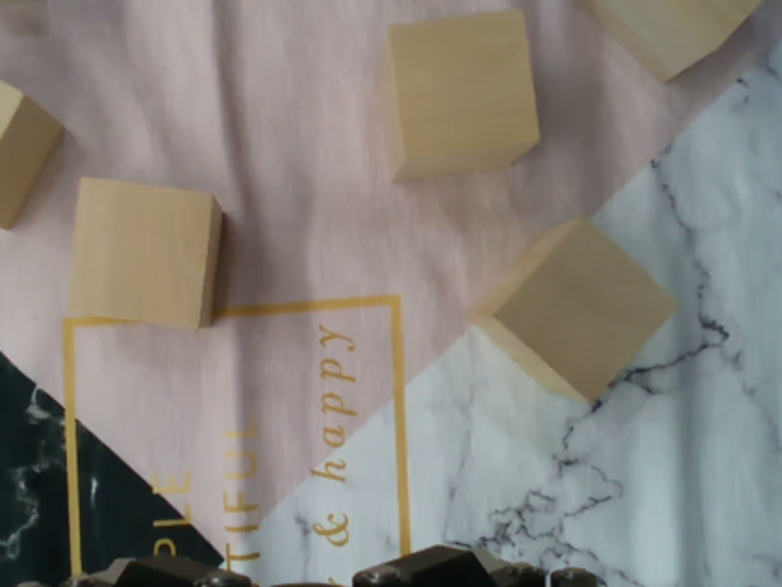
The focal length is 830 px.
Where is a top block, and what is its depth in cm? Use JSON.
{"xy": [456, 80], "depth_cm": 36.8}
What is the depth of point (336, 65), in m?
0.425
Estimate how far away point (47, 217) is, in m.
0.423
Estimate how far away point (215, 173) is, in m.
0.423
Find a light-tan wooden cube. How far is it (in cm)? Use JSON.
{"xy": [149, 226], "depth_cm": 36.6}
